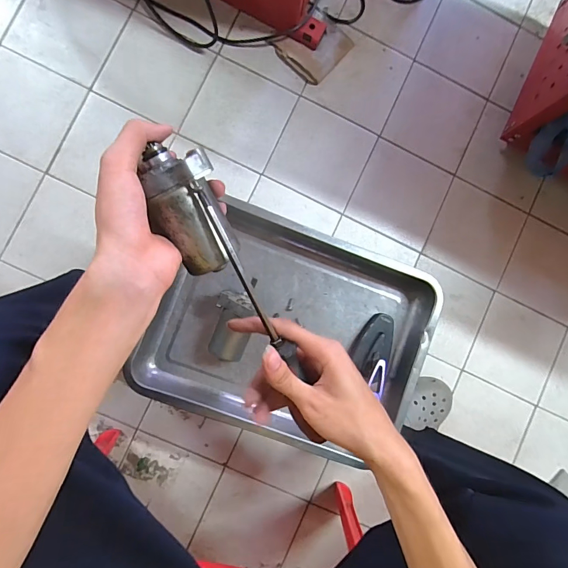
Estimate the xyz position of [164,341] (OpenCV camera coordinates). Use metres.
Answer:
(-0.175, 0.084, 0.546)

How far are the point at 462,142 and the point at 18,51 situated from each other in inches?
39.68

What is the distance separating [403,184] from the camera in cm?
86.7

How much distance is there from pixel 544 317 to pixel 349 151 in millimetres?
602

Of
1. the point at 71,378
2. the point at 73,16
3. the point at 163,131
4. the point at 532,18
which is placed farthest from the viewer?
the point at 532,18

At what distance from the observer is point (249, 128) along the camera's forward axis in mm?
840

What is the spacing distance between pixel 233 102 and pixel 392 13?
17.41 inches

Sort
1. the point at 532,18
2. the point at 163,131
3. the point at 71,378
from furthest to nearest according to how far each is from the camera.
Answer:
the point at 532,18
the point at 163,131
the point at 71,378

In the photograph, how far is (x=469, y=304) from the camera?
874 mm

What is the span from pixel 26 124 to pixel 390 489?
946 mm

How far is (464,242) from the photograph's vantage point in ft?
2.894

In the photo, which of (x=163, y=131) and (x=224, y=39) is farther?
(x=224, y=39)

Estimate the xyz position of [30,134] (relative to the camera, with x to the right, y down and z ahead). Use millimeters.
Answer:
(-537, -318, 792)

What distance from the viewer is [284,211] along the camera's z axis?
0.835 meters

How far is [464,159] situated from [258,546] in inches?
38.98

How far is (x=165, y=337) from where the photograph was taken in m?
0.547

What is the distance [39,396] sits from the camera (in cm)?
22.9

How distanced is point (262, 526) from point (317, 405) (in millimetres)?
688

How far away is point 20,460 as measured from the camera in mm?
231

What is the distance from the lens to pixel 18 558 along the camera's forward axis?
0.810 ft

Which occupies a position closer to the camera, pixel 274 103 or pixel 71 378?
pixel 71 378

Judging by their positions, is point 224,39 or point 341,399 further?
point 224,39

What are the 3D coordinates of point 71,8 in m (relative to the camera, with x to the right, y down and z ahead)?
(-0.463, -0.599, 0.812)
